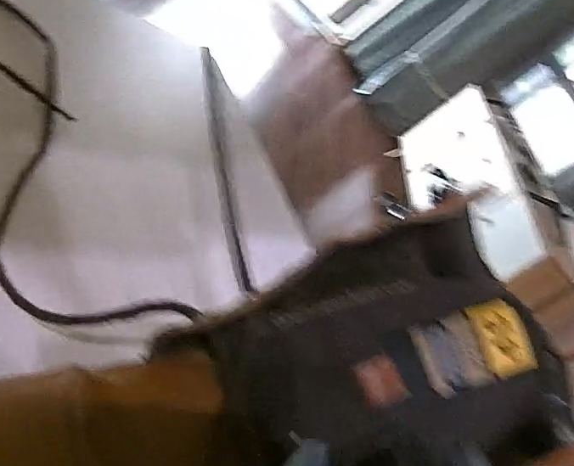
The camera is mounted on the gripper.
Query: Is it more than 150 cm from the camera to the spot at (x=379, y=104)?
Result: yes
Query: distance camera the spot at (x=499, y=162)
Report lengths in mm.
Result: about 2338 mm
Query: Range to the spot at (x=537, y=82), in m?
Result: about 2.874 m
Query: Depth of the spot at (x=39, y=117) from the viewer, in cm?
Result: about 33.1 cm
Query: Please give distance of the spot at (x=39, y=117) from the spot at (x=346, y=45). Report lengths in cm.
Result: about 359.3 cm
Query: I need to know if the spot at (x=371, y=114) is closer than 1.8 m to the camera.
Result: no
